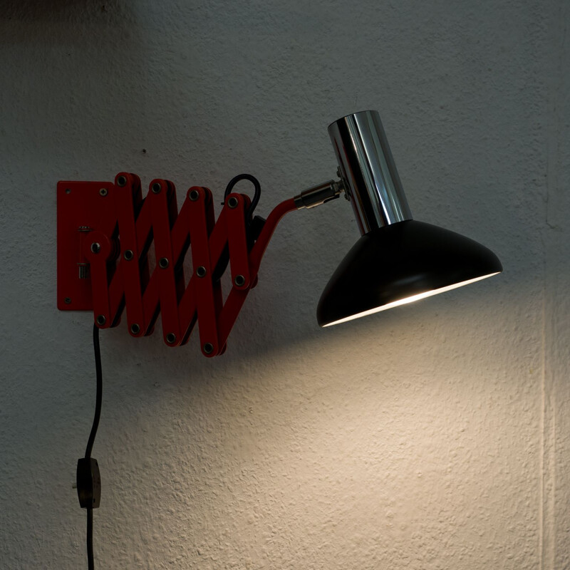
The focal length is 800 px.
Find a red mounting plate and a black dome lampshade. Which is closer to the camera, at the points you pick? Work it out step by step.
Red mounting plate: at (70, 236), depth ≈ 104.3 cm
Black dome lampshade: at (390, 235), depth ≈ 85.1 cm
Comparison: 85.1 < 104.3
Closer: black dome lampshade
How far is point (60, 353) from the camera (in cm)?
105.7
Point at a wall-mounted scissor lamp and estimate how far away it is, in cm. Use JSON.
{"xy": [243, 243], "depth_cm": 96.3}
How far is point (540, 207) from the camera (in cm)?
105.4
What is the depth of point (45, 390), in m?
1.055
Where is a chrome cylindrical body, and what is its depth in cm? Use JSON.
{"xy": [368, 171], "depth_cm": 86.9}
